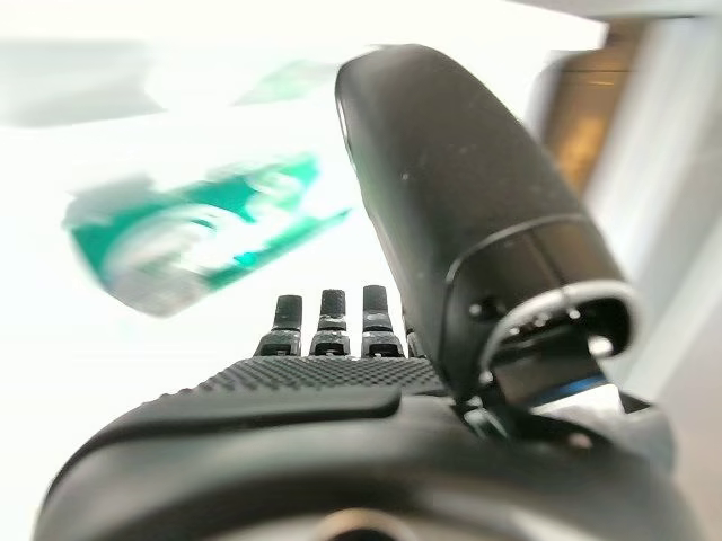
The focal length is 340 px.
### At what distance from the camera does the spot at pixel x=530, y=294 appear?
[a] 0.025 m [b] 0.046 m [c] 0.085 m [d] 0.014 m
[b] 0.046 m

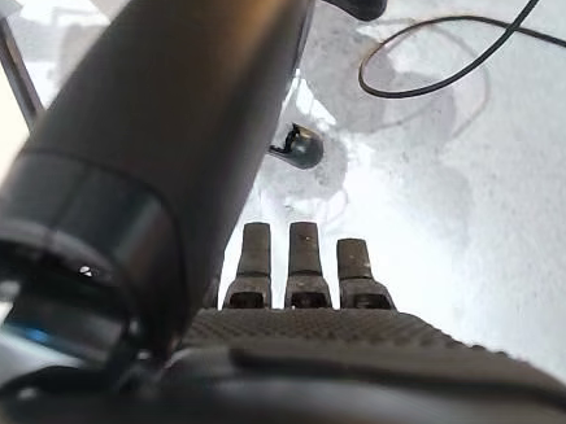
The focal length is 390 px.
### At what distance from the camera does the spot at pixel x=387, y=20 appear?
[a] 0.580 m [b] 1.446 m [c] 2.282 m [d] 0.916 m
[a] 0.580 m

